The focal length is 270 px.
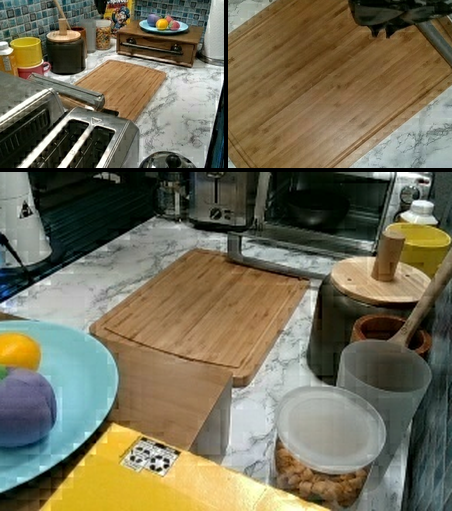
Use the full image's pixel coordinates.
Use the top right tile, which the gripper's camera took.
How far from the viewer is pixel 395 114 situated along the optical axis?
1.459ft

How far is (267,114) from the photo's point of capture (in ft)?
1.456

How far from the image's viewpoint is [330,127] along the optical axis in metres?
0.443

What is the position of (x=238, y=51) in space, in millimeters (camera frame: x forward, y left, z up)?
(458, 171, 55)

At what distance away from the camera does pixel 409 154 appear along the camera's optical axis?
1.486 feet

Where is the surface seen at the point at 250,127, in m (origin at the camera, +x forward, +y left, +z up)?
(0.441, 0.143, -0.069)

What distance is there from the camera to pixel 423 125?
46.0 cm

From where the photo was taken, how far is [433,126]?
0.460m

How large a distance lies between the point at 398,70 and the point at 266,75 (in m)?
0.218

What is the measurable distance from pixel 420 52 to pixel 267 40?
25.6 centimetres

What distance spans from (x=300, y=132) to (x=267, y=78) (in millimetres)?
105

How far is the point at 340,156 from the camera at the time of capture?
1.437 feet

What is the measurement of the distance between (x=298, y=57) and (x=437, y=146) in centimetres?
27.0

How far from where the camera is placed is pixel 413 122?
46.1 centimetres

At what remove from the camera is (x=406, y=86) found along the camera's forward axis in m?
0.451

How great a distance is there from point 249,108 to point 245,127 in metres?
0.030

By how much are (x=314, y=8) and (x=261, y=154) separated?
0.842ft

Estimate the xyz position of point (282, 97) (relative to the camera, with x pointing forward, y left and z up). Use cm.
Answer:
(44.8, 9.3, -2.3)
